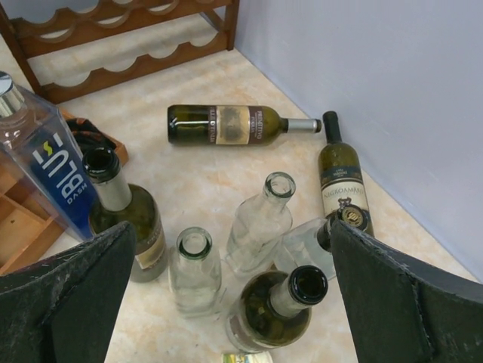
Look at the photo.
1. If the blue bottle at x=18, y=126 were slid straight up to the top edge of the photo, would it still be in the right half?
no
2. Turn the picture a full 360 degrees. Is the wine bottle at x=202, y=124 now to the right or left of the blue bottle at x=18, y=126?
right
